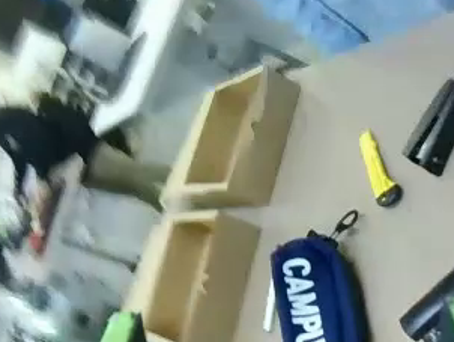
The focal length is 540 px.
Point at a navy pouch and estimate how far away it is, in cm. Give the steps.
Position in the image: (317, 296)
Edges: (277, 310), (363, 302)
Span in the image = √((363 − 277)² + (310 − 302)²) = 86 px
True span ≈ 10.6 cm
Distance from the camera = focal length × true span / span in the image = 540 × 10.6 / 86 = 66.6 cm
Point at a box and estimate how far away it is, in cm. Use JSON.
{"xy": [221, 134], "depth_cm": 110.3}
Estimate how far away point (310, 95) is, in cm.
95.6
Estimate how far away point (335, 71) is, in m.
0.921
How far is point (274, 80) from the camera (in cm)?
95.8
